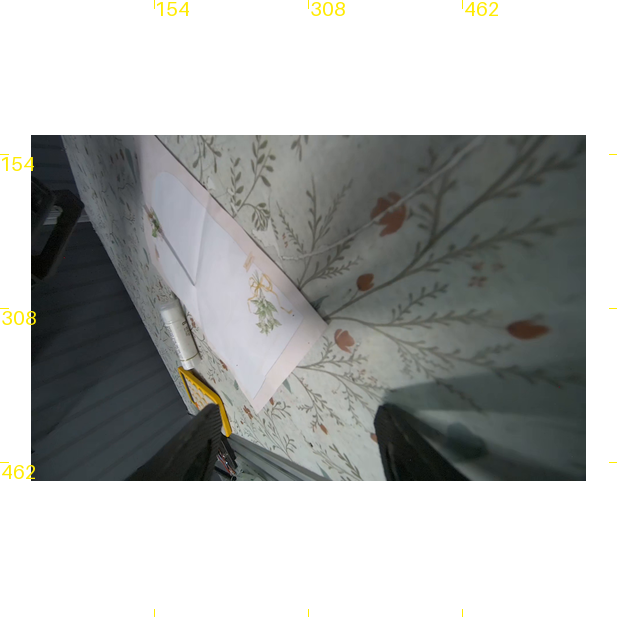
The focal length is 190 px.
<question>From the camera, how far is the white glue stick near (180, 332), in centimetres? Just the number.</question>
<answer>27.6</answer>
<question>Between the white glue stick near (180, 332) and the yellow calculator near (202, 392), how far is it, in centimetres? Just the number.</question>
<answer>11.1</answer>
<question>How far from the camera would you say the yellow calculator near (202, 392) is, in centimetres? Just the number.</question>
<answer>32.4</answer>
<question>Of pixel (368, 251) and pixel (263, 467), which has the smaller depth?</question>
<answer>pixel (368, 251)</answer>
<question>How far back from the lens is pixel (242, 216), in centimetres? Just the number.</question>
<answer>11.9</answer>
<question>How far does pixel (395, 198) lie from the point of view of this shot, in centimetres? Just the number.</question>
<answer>6.4</answer>
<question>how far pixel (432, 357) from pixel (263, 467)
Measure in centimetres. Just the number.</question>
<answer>31.4</answer>
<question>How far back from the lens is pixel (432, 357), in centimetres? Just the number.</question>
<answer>7.3</answer>
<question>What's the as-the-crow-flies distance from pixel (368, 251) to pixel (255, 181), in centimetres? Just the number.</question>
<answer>6.9</answer>
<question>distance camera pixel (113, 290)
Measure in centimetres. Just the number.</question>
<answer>65.7</answer>
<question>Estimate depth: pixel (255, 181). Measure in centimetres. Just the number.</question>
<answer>10.2</answer>
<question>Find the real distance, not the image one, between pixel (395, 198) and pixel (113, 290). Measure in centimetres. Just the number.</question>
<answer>88.7</answer>
